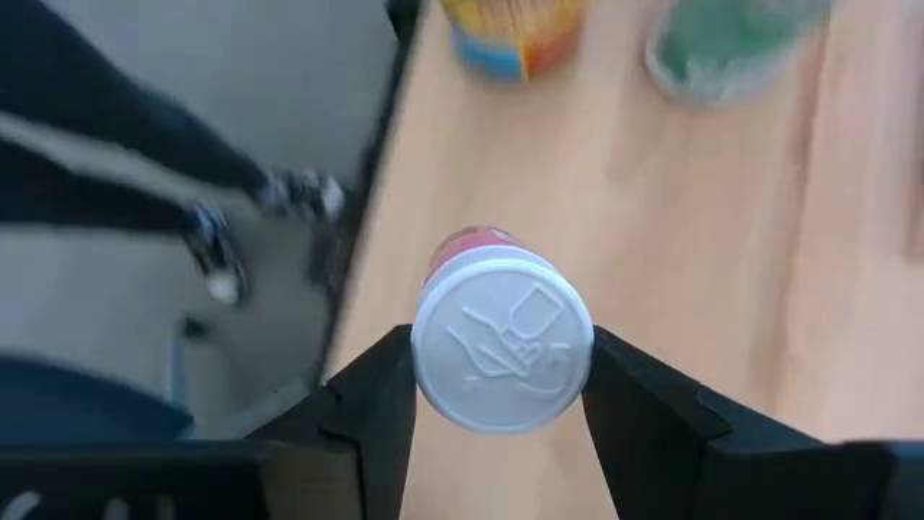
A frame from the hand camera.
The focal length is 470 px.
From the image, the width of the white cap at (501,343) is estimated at 4 cm.
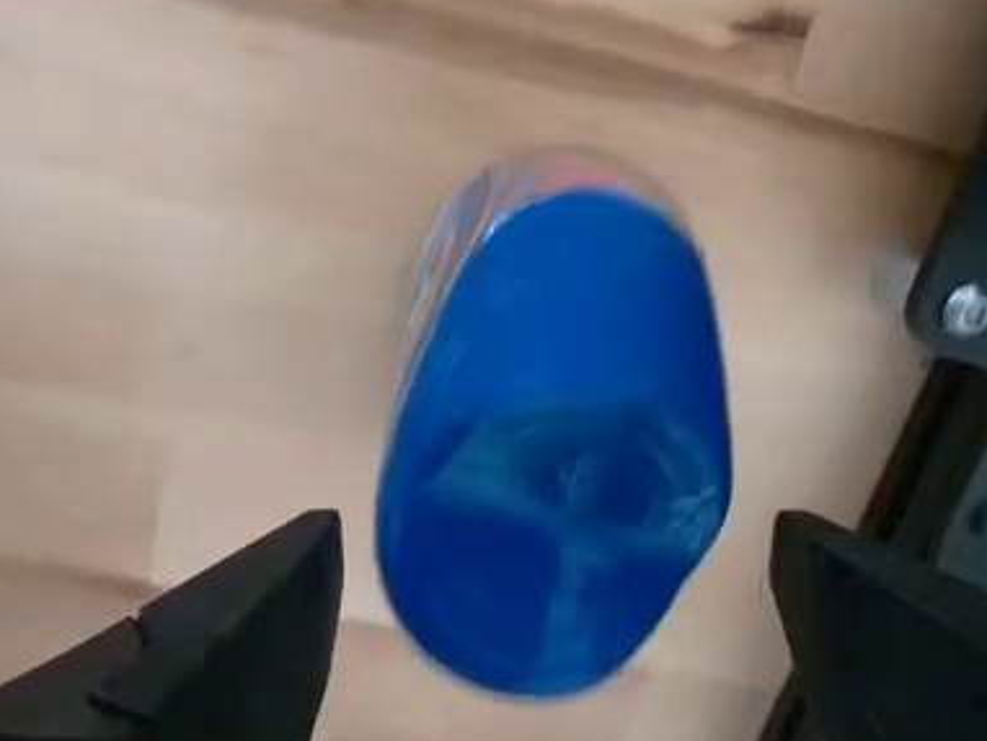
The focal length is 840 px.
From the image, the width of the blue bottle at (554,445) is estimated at 4 cm.
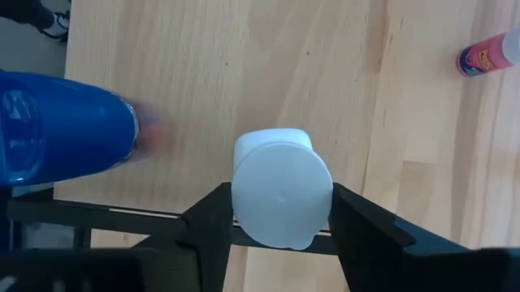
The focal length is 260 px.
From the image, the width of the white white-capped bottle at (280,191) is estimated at 4 cm.
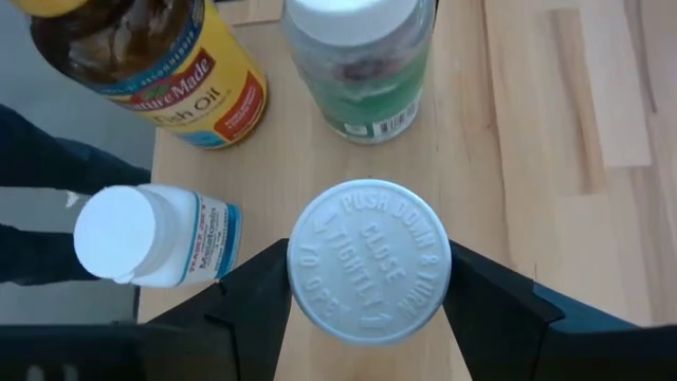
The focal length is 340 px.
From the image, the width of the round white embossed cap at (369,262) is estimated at 4 cm.
